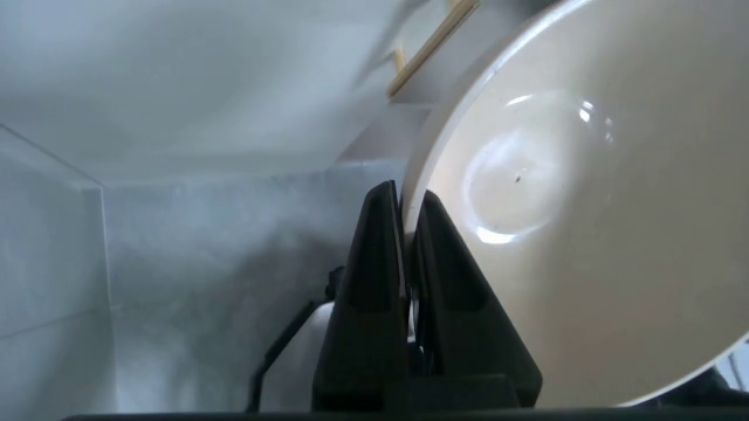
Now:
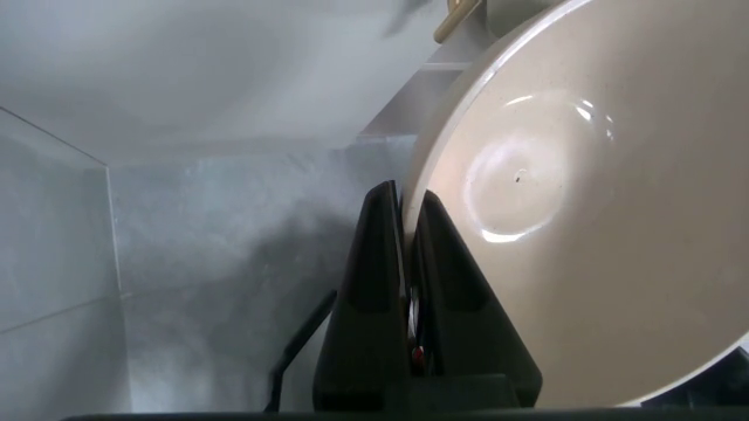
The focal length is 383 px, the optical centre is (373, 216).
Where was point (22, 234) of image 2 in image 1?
[28, 250]
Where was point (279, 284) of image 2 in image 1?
[260, 297]
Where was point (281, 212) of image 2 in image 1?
[264, 229]
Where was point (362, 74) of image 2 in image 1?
[332, 116]
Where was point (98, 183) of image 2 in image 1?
[93, 201]
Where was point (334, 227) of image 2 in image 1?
[314, 244]
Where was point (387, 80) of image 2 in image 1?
[355, 120]
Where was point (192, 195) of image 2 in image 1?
[181, 214]
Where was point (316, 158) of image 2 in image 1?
[298, 180]
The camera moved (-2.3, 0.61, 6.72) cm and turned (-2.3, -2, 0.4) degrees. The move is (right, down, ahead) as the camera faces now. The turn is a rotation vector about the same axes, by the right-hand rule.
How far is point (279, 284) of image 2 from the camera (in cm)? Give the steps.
Match in image 1: (260, 297)
Lens distortion: small
Without the rotation = (260, 297) rotated by (2.3, 2, -0.4) degrees = (276, 281)
Disparity in x = 276 - 279 = -3 px, too small to triangulate
Depth by eye ≈ 77.3 cm
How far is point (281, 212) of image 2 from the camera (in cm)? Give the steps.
Match in image 1: (264, 229)
Lens distortion: small
Without the rotation = (264, 229) rotated by (2.3, 2, -0.4) degrees = (278, 214)
Disparity in x = 278 - 281 = -3 px, too small to triangulate
Depth by eye ≈ 78.3 cm
